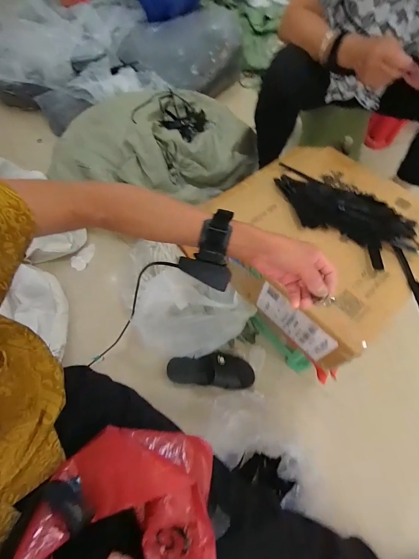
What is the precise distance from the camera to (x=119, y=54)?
1.204 meters

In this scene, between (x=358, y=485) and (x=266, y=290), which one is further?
(x=358, y=485)

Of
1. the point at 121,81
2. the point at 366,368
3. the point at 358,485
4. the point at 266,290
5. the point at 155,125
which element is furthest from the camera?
the point at 121,81

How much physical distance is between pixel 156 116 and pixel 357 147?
0.760 m

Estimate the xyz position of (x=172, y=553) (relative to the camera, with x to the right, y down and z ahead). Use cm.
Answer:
(-4.0, 29.9, 30.6)

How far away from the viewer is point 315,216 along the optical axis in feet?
1.752

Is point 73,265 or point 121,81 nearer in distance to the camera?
point 73,265

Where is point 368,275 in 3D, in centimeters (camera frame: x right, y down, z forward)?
(27.1, -0.7, 47.1)

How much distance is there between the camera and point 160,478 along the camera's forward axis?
0.309 meters

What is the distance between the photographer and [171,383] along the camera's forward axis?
2.397 feet

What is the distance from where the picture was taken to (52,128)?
3.720 ft

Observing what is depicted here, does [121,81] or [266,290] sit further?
[121,81]

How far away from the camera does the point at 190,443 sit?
37.2 centimetres

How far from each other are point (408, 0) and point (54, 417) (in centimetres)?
103.1

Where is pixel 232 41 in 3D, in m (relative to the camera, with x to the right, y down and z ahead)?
(0.110, -1.109, 1.283)

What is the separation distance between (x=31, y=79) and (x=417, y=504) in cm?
180.5

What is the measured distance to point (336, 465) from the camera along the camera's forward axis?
66.5cm

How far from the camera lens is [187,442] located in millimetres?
372

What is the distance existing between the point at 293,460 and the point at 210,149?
877 mm

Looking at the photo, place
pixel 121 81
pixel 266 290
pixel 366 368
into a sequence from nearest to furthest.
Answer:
pixel 266 290 < pixel 366 368 < pixel 121 81

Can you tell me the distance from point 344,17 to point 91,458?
1.041m

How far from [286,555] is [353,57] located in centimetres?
88.4

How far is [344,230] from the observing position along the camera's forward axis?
527 millimetres
